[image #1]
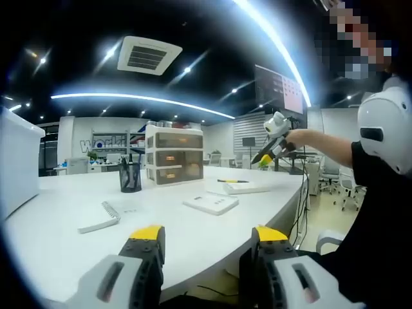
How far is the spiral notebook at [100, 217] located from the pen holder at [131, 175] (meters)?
Estimated: 0.23m.

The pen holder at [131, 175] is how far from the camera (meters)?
Its depth is about 0.39m.

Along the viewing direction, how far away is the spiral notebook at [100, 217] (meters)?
It's roughly 0.18m from the lens.

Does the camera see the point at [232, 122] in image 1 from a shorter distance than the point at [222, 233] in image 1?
No

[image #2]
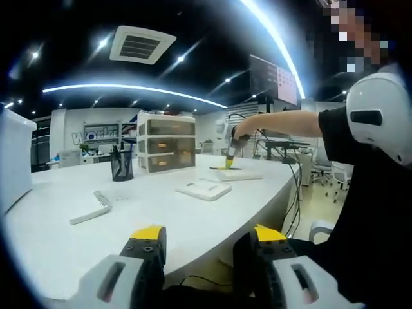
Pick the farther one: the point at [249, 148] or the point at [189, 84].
The point at [249, 148] sits farther back.

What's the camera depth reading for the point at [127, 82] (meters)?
The depth is 2.77m.

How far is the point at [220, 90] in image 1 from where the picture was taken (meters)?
It's 3.47m away.

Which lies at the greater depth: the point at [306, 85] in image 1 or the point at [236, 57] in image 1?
The point at [306, 85] in image 1 is deeper.

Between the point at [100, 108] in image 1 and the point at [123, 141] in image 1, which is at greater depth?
It would be the point at [123, 141] in image 1.

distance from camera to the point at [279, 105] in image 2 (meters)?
Roughly 4.25m.

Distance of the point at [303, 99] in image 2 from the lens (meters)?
3.55m from the camera.

